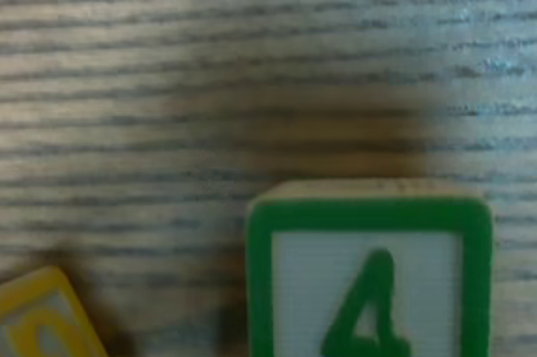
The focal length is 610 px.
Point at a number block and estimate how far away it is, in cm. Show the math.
Pixel: (369, 249)
Endpoints: (249, 305), (489, 305)
Size in the image = 489 - 249 = 240 px
Actual size ≈ 2.9 cm
Distance = focal length × actual size / size in the image = 610 × 2.9 / 240 = 7.4 cm
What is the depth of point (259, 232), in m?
0.073
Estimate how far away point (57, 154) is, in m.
0.107
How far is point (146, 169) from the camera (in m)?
0.105
